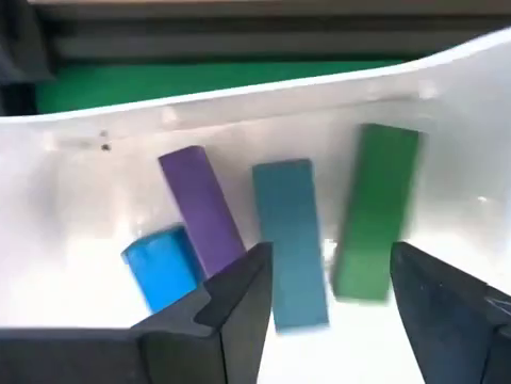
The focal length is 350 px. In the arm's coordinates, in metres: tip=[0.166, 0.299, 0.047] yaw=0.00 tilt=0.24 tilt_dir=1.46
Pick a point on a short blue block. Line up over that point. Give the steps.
Short blue block: at (162, 268)
Where the gripper would land: (324, 230)
Error right in the picture ≈ -0.068 m
Error up in the picture ≈ -0.015 m
Picture right, in the arm's axes = (cos(yaw), sin(yaw)) = (cos(0.00), sin(0.00)) = (1.000, 0.000)
Picture up, in the arm's axes = (-sin(yaw), cos(yaw)) = (0.000, 1.000)
Move = error right × picture right + error up × picture up = -0.068 × (1.000, 0.000) + (-0.015) × (0.000, 1.000) = (-0.068, -0.015) m
New position = tip + move = (0.166, 0.299) + (-0.068, -0.015) = (0.098, 0.284) m
Distance to move = √((-0.068)² + (-0.015)²) = 0.070 m
Lined up before moving (within 0.02 m)? 0.070 ≥ 0.02, so no
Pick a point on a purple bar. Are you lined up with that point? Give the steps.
Purple bar: at (201, 209)
Where the gripper would land: (324, 230)
Error right in the picture ≈ -0.048 m
Error up in the picture ≈ 0.011 m
Picture right, in the arm's axes = (cos(yaw), sin(yaw)) = (cos(0.00), sin(0.00)) = (1.000, 0.000)
Picture up, in the arm's axes = (-sin(yaw), cos(yaw)) = (0.000, 1.000)
Move = error right × picture right + error up × picture up = -0.048 × (1.000, 0.000) + 0.011 × (0.000, 1.000) = (-0.048, 0.011) m
New position = tip + move = (0.166, 0.299) + (-0.048, 0.011) = (0.118, 0.310) m
Distance to move = √((-0.048)² + 0.011²) = 0.049 m
Lined up (within 0.02 m)? 0.049 ≥ 0.02, so no
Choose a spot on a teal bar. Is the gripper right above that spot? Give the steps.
Teal bar: at (291, 254)
Where the gripper would land: (324, 230)
Error right in the picture ≈ -0.014 m
Error up in the picture ≈ -0.010 m
Picture right, in the arm's axes = (cos(yaw), sin(yaw)) = (cos(0.00), sin(0.00)) = (1.000, 0.000)
Picture up, in the arm's axes = (-sin(yaw), cos(yaw)) = (0.000, 1.000)
Move = error right × picture right + error up × picture up = -0.014 × (1.000, 0.000) + (-0.010) × (0.000, 1.000) = (-0.014, -0.010) m
New position = tip + move = (0.166, 0.299) + (-0.014, -0.010) = (0.152, 0.289) m
Distance to move = √((-0.014)² + (-0.010)²) = 0.017 m
Lined up (within 0.02 m)? 0.017 < 0.02, so yes
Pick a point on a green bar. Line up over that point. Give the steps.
Green bar: at (374, 209)
Where the gripper would land: (324, 230)
Error right in the picture ≈ 0.022 m
Error up in the picture ≈ 0.008 m
Picture right, in the arm's axes = (cos(yaw), sin(yaw)) = (cos(0.00), sin(0.00)) = (1.000, 0.000)
Picture up, in the arm's axes = (-sin(yaw), cos(yaw)) = (0.000, 1.000)
Move = error right × picture right + error up × picture up = 0.022 × (1.000, 0.000) + 0.008 × (0.000, 1.000) = (0.022, 0.008) m
New position = tip + move = (0.166, 0.299) + (0.022, 0.008) = (0.188, 0.307) m
Distance to move = √(0.022² + 0.008²) = 0.023 m
Lined up before moving (within 0.02 m)? 0.023 ≥ 0.02, so no
